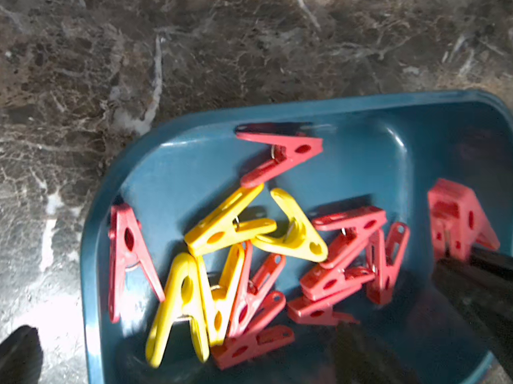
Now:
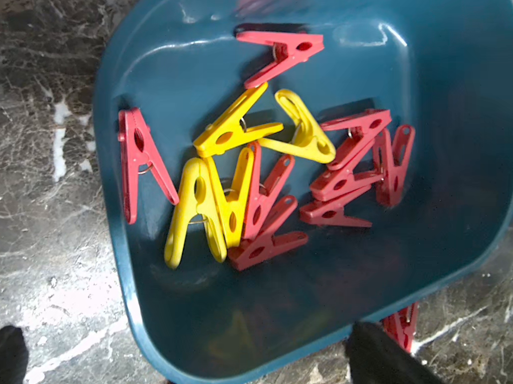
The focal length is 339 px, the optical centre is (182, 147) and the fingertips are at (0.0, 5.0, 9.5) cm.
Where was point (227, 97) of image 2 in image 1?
[222, 191]
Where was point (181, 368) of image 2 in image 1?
out of view
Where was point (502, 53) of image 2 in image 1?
[499, 168]
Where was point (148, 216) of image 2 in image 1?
[132, 308]
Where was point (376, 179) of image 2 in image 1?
[367, 278]
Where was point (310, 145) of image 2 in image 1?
[302, 246]
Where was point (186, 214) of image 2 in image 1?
[171, 313]
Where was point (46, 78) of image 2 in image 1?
[42, 169]
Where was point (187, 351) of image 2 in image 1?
out of view
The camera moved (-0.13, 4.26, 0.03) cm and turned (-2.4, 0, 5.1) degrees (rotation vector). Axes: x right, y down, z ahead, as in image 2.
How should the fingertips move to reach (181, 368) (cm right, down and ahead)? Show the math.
Match in image 1: out of view, so can't triangulate
Estimated depth ≈ 14.1 cm
Right of the camera ≈ -0.1 cm
Down from the camera ≈ 8.6 cm
From the fingertips = (right, down, depth) - fingertips = (-0.1, 8.6, 14.1) - (0.0, 5.0, 9.5) = (-0.1, 3.6, 4.6) cm
Between the fingers? no
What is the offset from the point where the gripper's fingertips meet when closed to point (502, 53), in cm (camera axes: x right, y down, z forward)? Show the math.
Match in image 1: (499, 168)
Lens distortion: small, but non-square pixels can throw off triangulation
Estimated depth ≈ 20.0 cm
Right of the camera ≈ 19.0 cm
Down from the camera ≈ -5.2 cm
From the fingertips = (right, down, depth) - fingertips = (19.0, -5.2, 20.0) - (0.0, 5.0, 9.5) = (19.0, -10.2, 10.5) cm
Between the fingers? no
